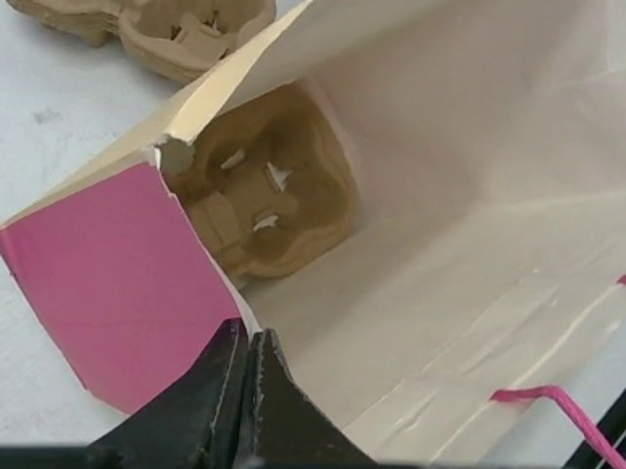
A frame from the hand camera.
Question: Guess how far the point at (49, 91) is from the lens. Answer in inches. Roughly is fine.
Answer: 19in

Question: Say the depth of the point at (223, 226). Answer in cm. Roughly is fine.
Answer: 36cm

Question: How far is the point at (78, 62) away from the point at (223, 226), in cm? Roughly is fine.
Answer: 25cm

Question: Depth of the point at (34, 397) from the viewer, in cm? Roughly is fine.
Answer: 39cm

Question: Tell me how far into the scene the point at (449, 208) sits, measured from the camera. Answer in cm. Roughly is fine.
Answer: 37cm

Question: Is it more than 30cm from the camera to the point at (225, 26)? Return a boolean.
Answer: true

